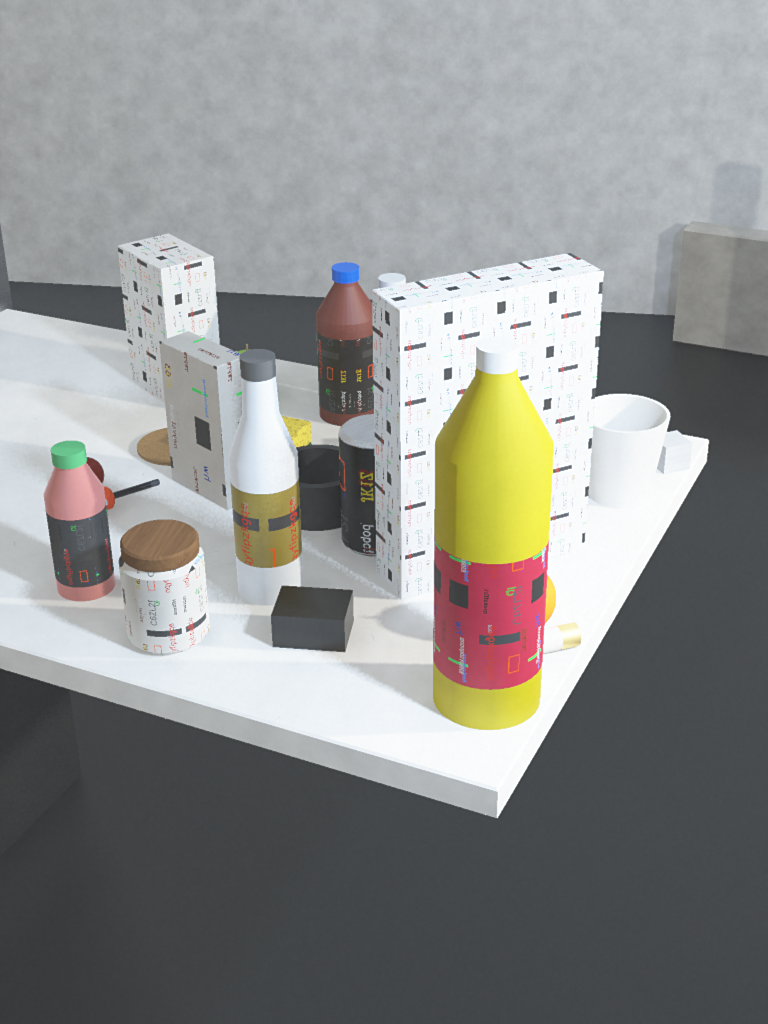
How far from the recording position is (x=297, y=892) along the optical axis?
2108mm

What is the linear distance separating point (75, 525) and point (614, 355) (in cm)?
267.8

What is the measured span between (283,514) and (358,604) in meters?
0.112

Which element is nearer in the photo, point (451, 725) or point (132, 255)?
point (451, 725)

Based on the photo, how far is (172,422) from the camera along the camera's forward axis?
146.8cm

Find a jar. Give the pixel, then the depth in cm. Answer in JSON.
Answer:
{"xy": [163, 586], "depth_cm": 119.8}

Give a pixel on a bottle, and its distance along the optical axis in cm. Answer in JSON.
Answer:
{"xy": [78, 526], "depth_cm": 127.4}

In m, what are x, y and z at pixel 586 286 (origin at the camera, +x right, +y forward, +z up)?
(0.174, 1.241, 0.194)

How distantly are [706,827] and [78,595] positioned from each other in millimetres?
1260

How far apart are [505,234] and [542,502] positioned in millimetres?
3011

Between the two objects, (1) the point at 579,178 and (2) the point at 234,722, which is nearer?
(2) the point at 234,722

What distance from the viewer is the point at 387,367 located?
1218 millimetres

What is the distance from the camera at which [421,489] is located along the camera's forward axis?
1.261 m

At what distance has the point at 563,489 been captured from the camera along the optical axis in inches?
52.54

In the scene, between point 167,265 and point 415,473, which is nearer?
point 415,473

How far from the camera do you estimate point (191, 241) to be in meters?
4.131

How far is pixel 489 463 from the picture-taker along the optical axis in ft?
3.376

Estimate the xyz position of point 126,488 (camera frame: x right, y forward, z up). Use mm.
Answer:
(-260, 1462, 24)

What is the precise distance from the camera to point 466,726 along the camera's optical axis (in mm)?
1148
